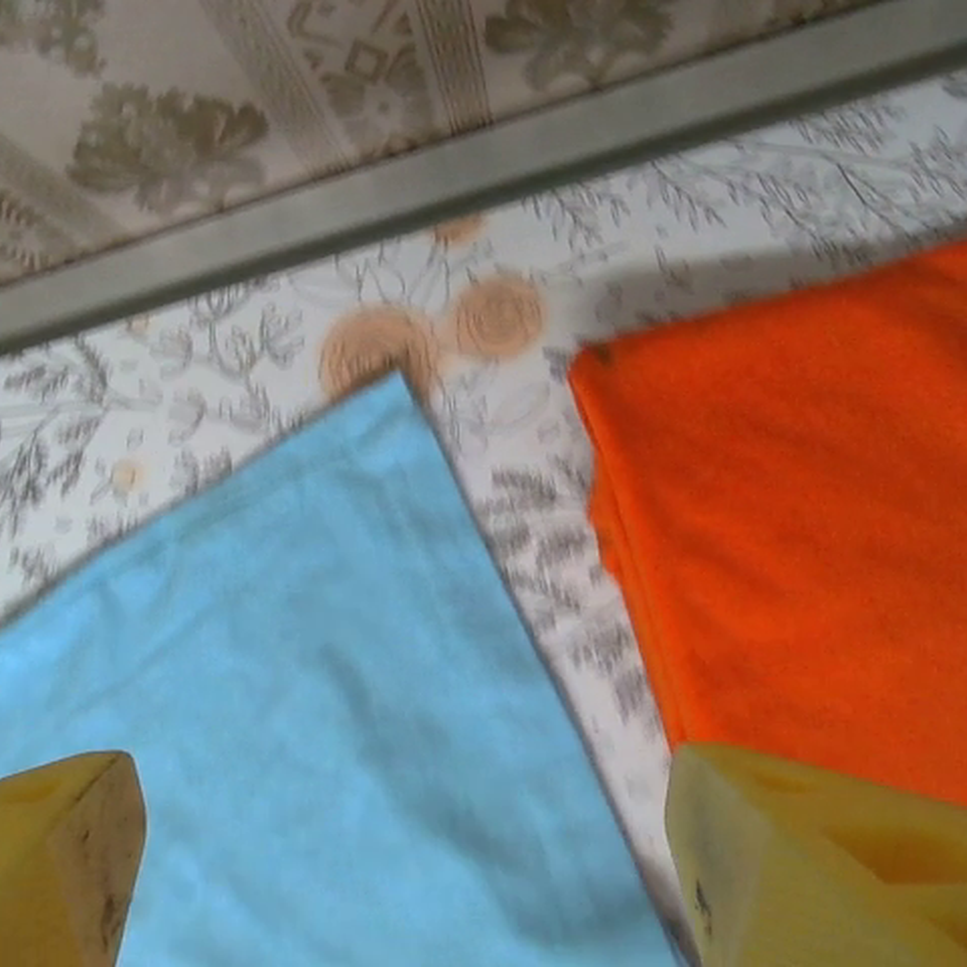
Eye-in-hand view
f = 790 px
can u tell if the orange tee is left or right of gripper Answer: Right.
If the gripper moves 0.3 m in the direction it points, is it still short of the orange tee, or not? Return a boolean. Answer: False
